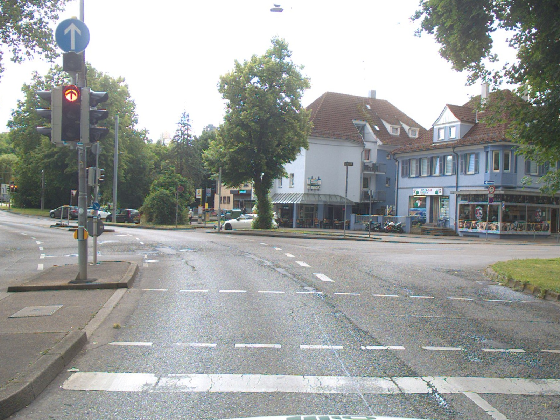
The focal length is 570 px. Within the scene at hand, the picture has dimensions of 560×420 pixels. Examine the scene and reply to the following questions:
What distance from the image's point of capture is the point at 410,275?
14036 mm

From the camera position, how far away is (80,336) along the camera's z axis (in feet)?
19.8

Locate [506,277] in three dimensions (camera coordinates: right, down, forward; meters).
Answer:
(5.42, 1.54, 13.29)

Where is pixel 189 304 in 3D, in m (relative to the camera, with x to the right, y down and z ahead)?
(-1.39, 1.39, 8.83)

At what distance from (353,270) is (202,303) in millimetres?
6623

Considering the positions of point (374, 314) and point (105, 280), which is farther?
point (105, 280)

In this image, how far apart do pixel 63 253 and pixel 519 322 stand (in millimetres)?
14591

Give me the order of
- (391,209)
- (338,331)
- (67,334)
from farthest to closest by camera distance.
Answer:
(391,209), (338,331), (67,334)

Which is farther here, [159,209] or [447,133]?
[447,133]

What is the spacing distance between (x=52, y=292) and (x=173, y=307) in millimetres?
2895

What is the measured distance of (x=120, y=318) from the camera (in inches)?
299

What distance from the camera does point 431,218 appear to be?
165 feet

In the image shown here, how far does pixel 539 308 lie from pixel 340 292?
3.44 metres

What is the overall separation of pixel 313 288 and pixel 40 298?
4785mm

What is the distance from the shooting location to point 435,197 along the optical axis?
5025 centimetres

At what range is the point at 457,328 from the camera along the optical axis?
7469 mm

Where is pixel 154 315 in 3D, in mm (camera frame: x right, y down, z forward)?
(-1720, 1384, 7868)

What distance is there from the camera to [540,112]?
46.9 feet

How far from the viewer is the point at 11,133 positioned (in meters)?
81.4

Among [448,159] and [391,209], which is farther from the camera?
[391,209]

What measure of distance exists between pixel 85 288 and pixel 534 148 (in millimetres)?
11878

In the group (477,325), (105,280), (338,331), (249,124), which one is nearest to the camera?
(338,331)

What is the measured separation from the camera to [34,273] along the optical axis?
1321 centimetres
